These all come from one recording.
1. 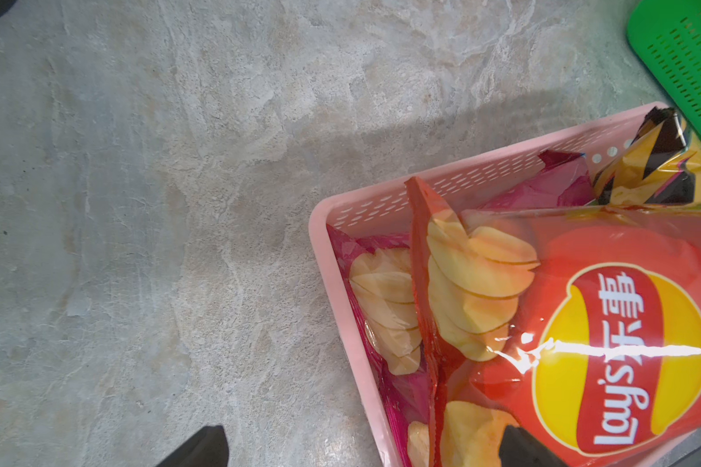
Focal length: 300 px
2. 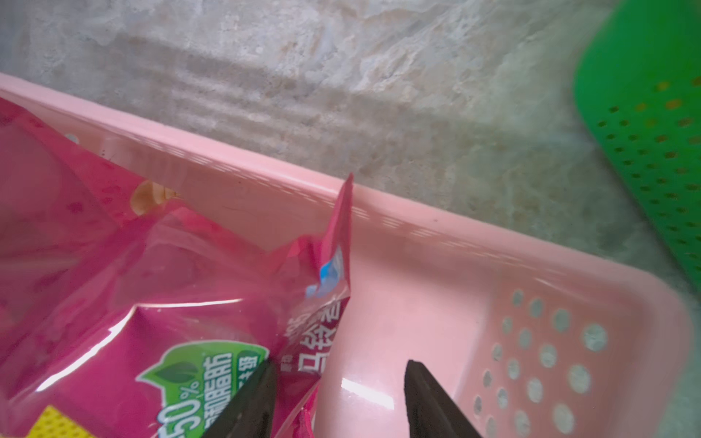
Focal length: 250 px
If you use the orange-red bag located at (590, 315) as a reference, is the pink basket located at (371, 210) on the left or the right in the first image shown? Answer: Left
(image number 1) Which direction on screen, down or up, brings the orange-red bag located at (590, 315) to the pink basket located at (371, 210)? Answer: Up
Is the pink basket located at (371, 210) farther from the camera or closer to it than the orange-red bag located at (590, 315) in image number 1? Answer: Farther
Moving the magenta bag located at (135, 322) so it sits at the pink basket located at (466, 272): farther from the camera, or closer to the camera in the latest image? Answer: Farther
